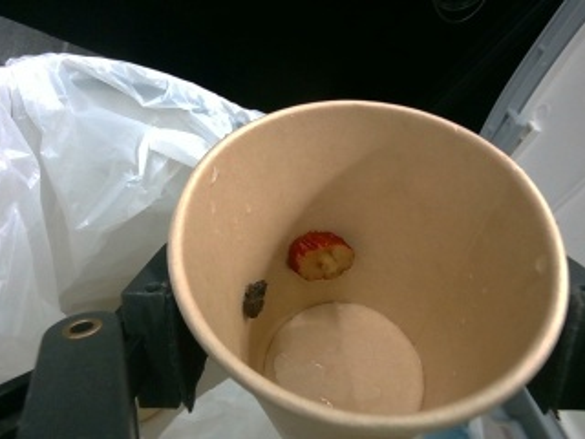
Say the depth of the dark scrap at x=255, y=299. Report lengths in millimetres.
120
In this image, is the brown paper cup at x=366, y=266 over 80 mm away from the camera? Reply YES or NO.
YES
Please compute the straight-line distance between the white plastic bag at x=28, y=192 and the dark scrap at x=255, y=299. Report lengths in millimetres.
85
Is the camera more than 79 mm away from the white plastic bag at x=28, y=192? Reply YES or NO.
YES
